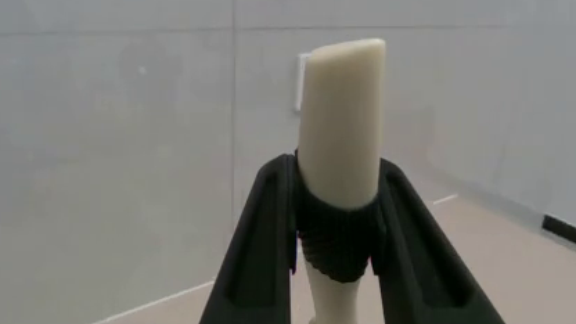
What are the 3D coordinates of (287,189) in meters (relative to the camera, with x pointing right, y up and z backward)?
(0.000, -0.006, -0.103)

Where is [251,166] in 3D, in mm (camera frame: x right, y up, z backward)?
(-47, -8, -578)

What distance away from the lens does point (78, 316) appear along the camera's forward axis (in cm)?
50.2

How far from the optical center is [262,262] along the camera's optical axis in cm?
8.3

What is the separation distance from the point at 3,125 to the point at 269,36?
0.278m

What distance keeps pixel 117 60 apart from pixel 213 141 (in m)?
0.141

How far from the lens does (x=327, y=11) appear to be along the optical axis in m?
0.557

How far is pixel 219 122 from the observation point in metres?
0.523

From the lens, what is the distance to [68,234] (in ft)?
1.517

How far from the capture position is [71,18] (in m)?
0.397

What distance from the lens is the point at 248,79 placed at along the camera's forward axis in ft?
1.731

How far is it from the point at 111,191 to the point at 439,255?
17.48 inches

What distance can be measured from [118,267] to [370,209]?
477 millimetres

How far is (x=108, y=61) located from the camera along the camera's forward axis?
1.402ft

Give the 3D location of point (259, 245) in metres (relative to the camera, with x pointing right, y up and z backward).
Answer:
(-0.006, -0.016, -0.087)

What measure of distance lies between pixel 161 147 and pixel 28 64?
0.145m

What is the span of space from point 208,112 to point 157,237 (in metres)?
0.158

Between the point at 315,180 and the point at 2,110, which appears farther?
the point at 2,110

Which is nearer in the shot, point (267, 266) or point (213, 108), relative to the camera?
point (267, 266)

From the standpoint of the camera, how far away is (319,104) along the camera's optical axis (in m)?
0.091
